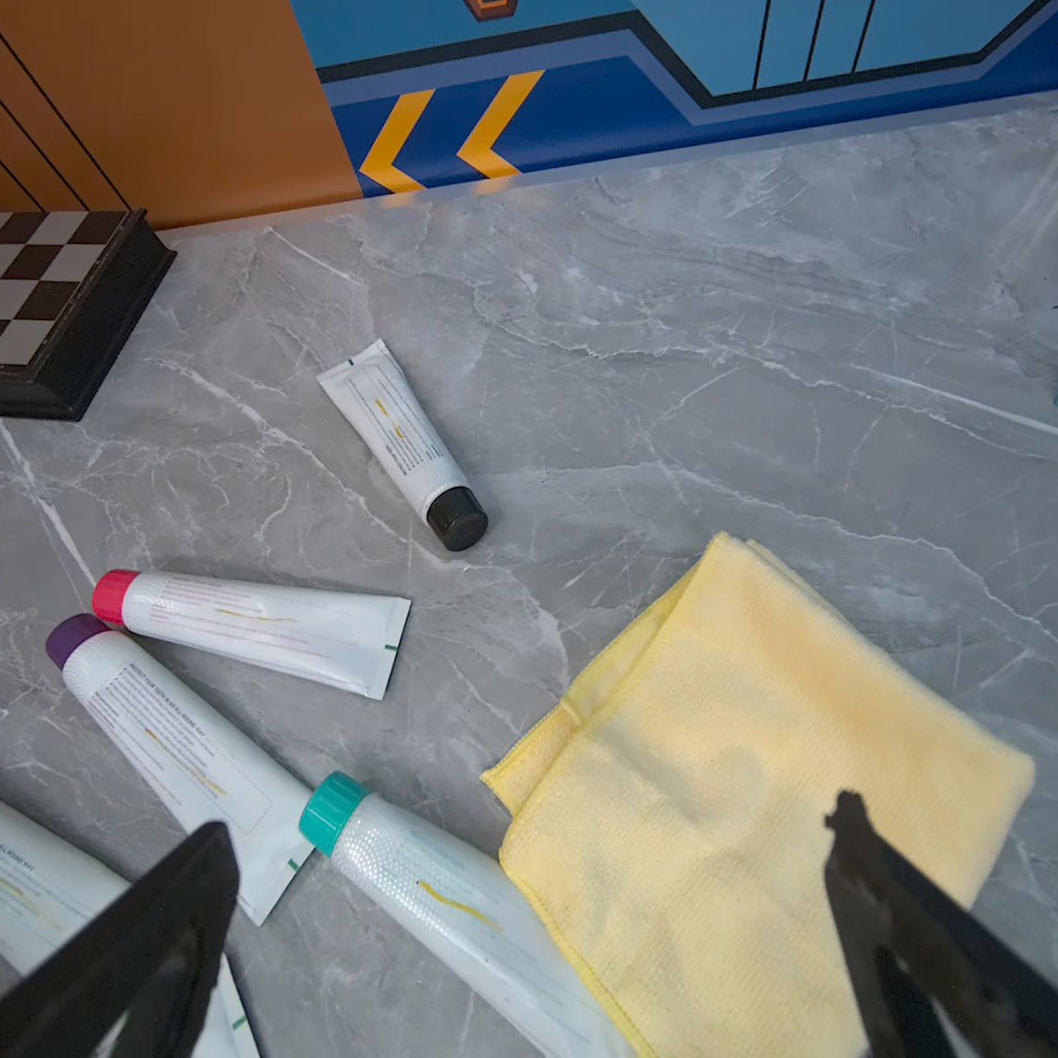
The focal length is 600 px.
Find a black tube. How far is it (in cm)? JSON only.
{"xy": [402, 434], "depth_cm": 34.1}
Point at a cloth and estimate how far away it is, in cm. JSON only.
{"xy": [758, 729], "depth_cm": 25.8}
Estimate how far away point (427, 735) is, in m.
0.288
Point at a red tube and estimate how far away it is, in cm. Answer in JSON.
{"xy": [268, 629], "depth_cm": 30.2}
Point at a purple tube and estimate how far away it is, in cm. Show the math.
Pixel: (178, 738)
Edges: (90, 614), (294, 874)
Apparent size = √((294 - 90)² + (874 - 614)²) = 330 px
Actual size ≈ 16.7 cm
Depth = focal length · actual size / apparent size = 600 · 16.7 / 330 = 30.4 cm
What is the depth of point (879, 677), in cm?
24.3
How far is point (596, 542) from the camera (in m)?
0.323
